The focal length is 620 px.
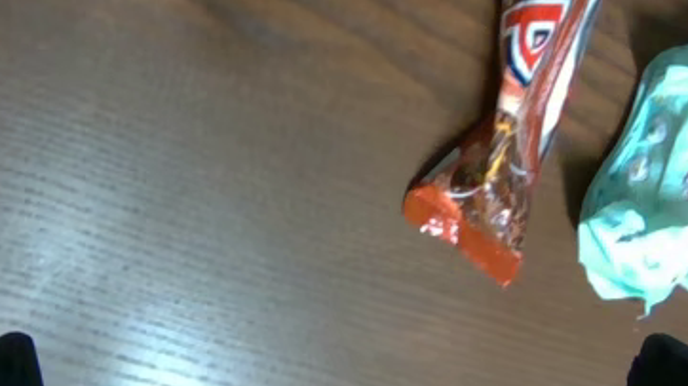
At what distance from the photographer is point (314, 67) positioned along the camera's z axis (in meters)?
0.238

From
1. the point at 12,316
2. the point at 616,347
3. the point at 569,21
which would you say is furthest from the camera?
the point at 616,347

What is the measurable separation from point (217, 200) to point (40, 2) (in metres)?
0.097

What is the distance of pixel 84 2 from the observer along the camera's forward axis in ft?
0.707

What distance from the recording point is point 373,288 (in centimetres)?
26.8

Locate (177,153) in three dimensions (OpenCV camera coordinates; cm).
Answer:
(-6.4, -1.6, 23.7)

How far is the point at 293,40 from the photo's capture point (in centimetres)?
23.3

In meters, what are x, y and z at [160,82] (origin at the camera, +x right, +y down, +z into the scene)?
(-0.069, -0.042, 0.228)

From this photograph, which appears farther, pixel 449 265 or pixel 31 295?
pixel 449 265

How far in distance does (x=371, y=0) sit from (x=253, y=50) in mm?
49

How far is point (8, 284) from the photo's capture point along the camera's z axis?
238 mm

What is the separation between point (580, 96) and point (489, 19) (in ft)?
0.176

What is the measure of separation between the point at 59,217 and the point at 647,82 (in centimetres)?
24.4

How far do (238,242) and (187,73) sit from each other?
0.070 metres

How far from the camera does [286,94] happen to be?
0.782ft

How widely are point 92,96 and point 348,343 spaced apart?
5.77 inches

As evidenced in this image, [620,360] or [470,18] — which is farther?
[620,360]

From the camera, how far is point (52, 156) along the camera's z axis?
0.228 metres

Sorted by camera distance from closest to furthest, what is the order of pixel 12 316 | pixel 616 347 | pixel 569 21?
pixel 569 21, pixel 12 316, pixel 616 347

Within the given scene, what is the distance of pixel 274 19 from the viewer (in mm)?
230

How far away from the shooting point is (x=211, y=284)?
9.98 inches

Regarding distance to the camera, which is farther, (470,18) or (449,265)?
(449,265)

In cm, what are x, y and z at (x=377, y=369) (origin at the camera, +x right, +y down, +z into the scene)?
(1.4, 7.8, 27.9)
